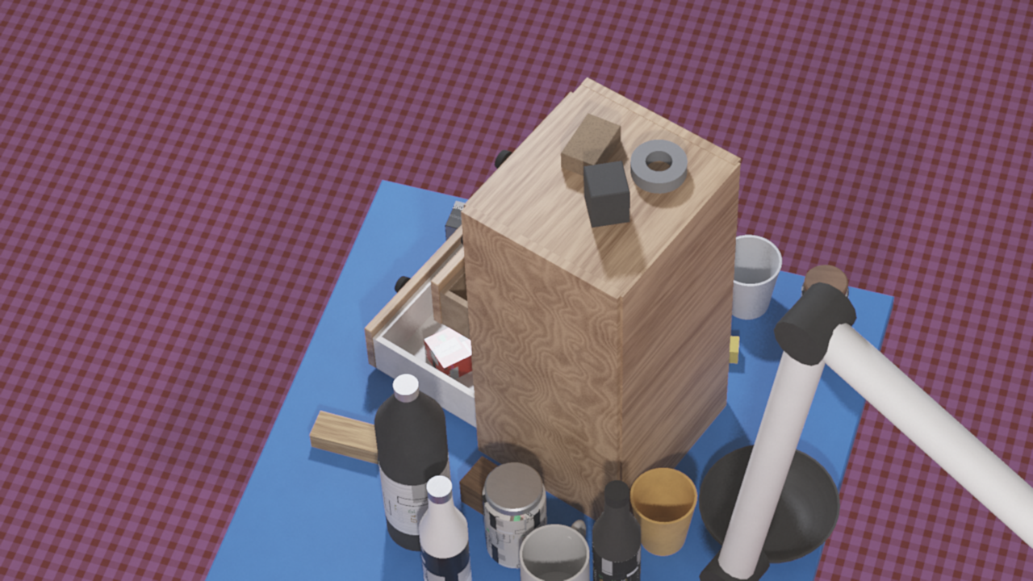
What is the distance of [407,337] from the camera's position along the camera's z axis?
3669 millimetres

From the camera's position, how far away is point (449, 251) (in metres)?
3.671

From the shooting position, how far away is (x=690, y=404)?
3487 mm

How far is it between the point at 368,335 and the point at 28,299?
1379 millimetres

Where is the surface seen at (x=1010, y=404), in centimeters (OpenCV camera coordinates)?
(83.9, 19.4, 460.6)

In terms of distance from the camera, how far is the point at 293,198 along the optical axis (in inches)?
193.82

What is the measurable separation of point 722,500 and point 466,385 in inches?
15.09

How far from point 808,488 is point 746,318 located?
0.293 meters

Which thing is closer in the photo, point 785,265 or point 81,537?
point 81,537

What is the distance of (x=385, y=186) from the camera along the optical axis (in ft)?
12.659

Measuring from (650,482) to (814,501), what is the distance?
8.75 inches

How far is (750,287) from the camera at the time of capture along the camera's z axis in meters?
3.621

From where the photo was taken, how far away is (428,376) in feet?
11.722

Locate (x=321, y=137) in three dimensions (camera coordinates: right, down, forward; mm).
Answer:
(-360, -282, 5009)

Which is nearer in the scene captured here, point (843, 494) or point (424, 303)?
point (424, 303)

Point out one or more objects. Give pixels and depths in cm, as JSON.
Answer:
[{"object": "bottle", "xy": [616, 537], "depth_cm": 330.8}, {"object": "box", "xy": [591, 144], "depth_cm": 320.2}]

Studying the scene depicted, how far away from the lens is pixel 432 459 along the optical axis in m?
3.337

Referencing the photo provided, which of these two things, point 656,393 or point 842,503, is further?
point 842,503
